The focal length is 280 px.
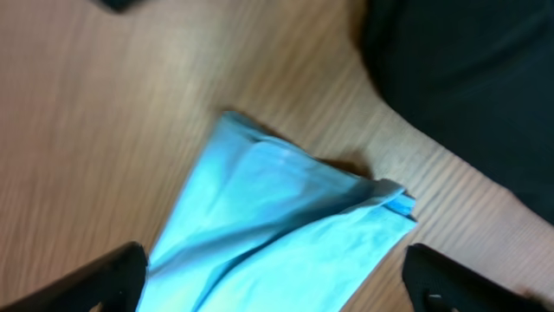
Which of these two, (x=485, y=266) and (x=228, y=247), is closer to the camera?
(x=228, y=247)

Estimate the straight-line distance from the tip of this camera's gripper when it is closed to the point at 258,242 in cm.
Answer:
16.6

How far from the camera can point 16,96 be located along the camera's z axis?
0.203 meters

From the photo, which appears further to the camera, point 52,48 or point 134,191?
point 134,191

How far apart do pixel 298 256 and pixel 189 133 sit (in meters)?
0.150

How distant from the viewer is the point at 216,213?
24.4 cm

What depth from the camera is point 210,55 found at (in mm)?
199

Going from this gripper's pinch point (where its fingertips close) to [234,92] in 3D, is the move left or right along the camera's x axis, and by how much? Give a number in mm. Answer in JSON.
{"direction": "left", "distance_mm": 30}

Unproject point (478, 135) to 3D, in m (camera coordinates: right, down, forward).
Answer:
(0.161, -0.015, 0.220)

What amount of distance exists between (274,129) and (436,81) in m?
0.119

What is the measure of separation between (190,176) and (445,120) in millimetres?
205

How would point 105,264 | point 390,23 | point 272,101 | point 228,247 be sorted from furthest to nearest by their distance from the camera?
point 228,247
point 272,101
point 390,23
point 105,264

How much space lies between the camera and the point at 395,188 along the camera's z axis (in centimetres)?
22.1

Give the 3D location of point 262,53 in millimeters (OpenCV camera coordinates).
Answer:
(-8, -72, 200)

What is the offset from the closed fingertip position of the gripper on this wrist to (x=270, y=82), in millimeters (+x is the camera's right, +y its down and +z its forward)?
(-3, -88, 113)

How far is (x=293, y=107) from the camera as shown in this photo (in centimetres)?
21.5

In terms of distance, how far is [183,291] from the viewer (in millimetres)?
273

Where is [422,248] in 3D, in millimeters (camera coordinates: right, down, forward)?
(46, 29, 86)

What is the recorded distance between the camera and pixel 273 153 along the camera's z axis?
223 mm

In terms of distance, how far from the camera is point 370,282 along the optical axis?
28.1 centimetres

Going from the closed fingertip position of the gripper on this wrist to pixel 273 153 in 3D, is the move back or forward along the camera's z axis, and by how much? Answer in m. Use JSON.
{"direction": "forward", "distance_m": 0.128}

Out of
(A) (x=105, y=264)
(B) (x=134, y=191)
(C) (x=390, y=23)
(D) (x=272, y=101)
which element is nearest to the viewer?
(A) (x=105, y=264)

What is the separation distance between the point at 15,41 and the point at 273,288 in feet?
0.941

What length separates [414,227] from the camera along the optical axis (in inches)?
9.57

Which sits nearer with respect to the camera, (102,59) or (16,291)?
(102,59)

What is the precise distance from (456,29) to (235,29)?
0.143 metres

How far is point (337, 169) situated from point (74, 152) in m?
0.210
